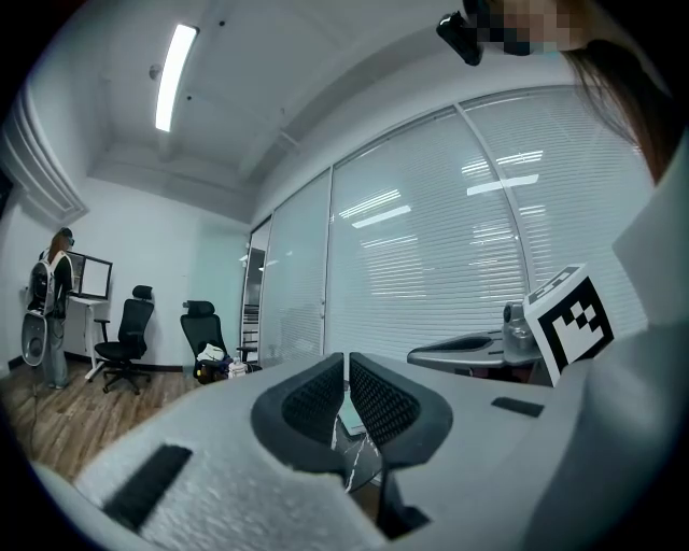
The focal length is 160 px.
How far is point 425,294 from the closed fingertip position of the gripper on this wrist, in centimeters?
72.4

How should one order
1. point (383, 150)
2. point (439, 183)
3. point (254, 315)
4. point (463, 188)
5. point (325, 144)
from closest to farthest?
point (463, 188) < point (439, 183) < point (383, 150) < point (325, 144) < point (254, 315)

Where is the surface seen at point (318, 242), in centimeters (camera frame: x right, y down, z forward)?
(-21.4, -24.8, 127.9)

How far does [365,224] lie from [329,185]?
594 mm

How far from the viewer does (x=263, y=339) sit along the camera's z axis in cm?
165.5

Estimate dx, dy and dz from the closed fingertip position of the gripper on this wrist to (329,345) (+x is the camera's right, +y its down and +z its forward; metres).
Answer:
(-0.106, 0.430, 0.915)

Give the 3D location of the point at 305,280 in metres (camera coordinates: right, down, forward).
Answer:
(-0.323, 0.056, 1.303)

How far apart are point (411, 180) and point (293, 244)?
1.155 meters

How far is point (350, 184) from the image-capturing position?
1.184 metres

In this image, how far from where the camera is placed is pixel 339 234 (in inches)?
45.29

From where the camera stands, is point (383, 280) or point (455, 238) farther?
point (383, 280)

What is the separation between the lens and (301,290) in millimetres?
1310

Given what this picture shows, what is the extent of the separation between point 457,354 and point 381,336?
29.35 inches

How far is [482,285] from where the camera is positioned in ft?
1.879

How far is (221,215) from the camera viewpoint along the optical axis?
91.39 inches

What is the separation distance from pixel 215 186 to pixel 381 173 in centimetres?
297.7

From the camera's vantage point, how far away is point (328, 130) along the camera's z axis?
1623mm

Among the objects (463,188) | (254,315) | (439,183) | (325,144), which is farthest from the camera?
(254,315)

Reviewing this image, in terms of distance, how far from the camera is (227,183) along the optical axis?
95.14 inches

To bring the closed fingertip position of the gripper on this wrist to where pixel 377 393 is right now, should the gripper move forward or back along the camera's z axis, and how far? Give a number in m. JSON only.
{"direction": "back", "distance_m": 0.037}

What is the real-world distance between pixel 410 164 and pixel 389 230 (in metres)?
0.478

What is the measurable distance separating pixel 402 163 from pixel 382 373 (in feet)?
3.956

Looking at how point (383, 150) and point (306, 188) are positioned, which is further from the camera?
point (306, 188)

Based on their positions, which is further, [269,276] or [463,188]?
[269,276]

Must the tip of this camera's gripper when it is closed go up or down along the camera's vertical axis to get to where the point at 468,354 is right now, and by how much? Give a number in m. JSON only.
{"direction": "down", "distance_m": 0.022}

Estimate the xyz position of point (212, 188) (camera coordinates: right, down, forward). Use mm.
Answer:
(-2332, -1499, 2207)

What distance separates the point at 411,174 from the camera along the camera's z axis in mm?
865
